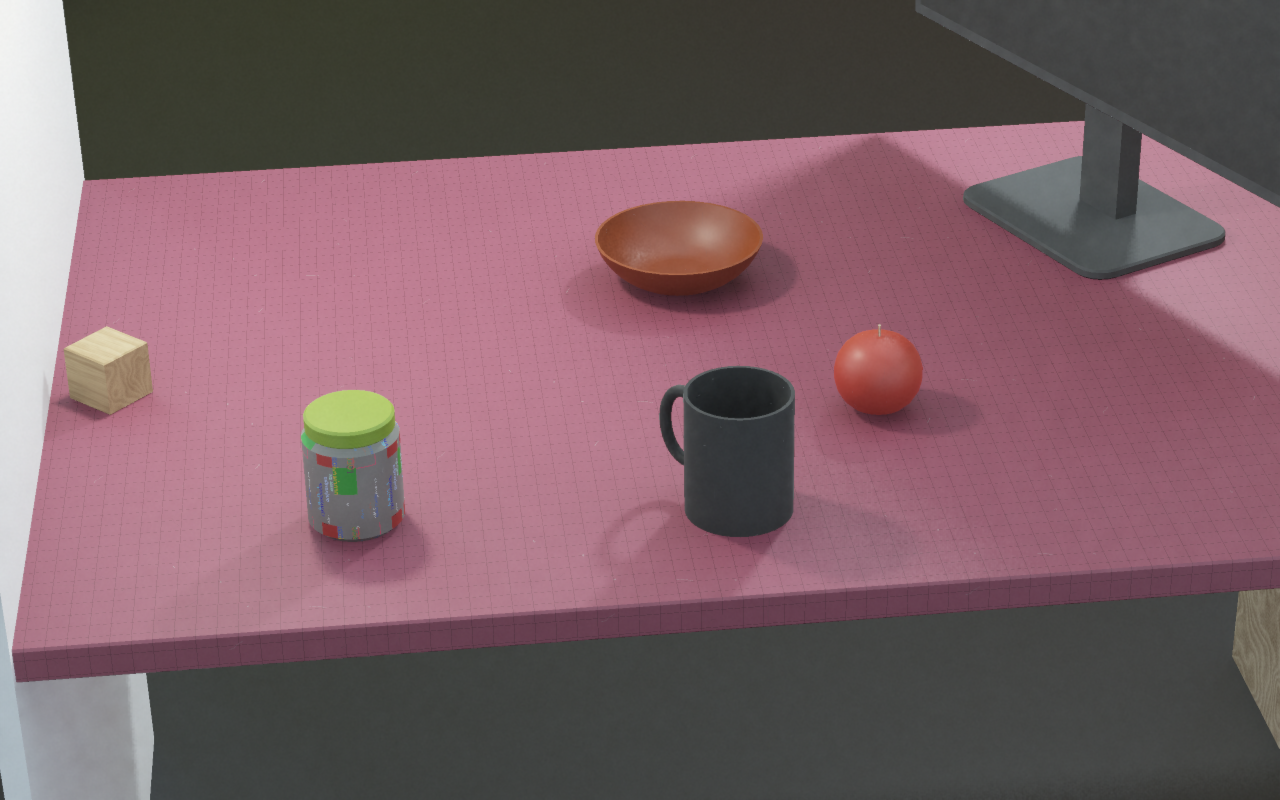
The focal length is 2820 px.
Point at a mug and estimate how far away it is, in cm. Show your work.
Position in the image: (735, 449)
Endpoints: (727, 366), (727, 535)
Size in the image = 535 − 366 = 169 px
Physical size ≈ 13.6 cm
Depth = focal length × physical size / size in the image = 2820 × 13.6 / 169 = 226.9 cm
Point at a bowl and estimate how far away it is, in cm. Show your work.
Position in the image: (679, 246)
Endpoints: (598, 248), (759, 248)
Size in the image = 759 − 598 = 161 px
Physical size ≈ 14.9 cm
Depth = focal length × physical size / size in the image = 2820 × 14.9 / 161 = 261.0 cm
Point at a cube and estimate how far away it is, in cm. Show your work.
Position in the image: (108, 370)
Endpoints: (103, 328), (114, 412)
Size in the image = √((114 − 103)² + (412 − 328)²) = 85 px
Physical size ≈ 7.6 cm
Depth = focal length × physical size / size in the image = 2820 × 7.6 / 85 = 252.1 cm
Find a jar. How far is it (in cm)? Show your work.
Position in the image: (352, 466)
Endpoints: (346, 390), (358, 541)
Size in the image = √((358 − 346)² + (541 − 390)²) = 151 px
Physical size ≈ 12.0 cm
Depth = focal length × physical size / size in the image = 2820 × 12.0 / 151 = 224.1 cm
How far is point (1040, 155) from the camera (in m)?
2.841
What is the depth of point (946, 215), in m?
2.724
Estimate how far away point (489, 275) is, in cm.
262.8
